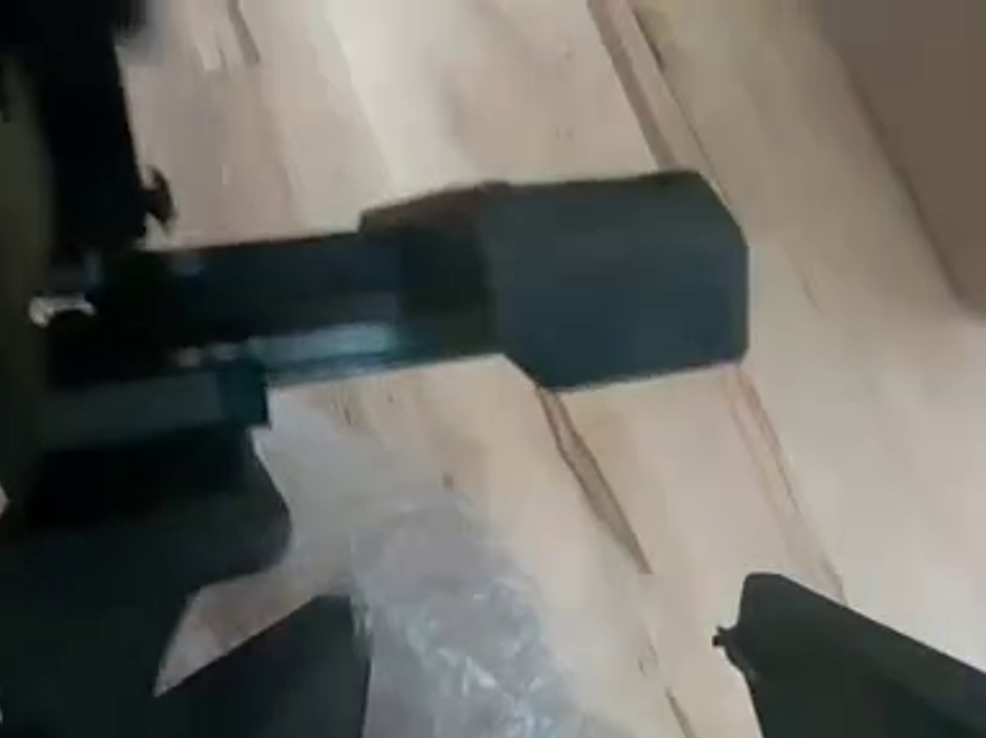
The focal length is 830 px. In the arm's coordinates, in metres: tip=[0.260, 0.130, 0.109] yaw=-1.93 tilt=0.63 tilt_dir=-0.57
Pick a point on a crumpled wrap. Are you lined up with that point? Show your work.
Crumpled wrap: at (485, 705)
Spot straight below the gripper: (442, 646)
Offset right in the image ≈ 0.011 m
Offset up in the image ≈ -0.016 m
Image right, in the arm's axes = (cos(yaw), sin(yaw)) = (cos(-1.93), sin(-1.93)) = (-0.352, -0.936)
Image up, in the arm's axes = (-sin(yaw), cos(yaw)) = (0.936, -0.352)
Move = offset right * image right + offset up * image up = 0.011 * (-0.352, -0.936) + (-0.016) * (0.936, -0.352) = (-0.019, -0.005) m
Goal = tip + move = (0.260, 0.130) + (-0.019, -0.005) = (0.241, 0.125) m
Distance to move = sqrt((-0.019)^2 + (-0.005)^2) = 0.01965 m
Lined up (within 0.02 m)? 0.01965 < 0.02, so yes
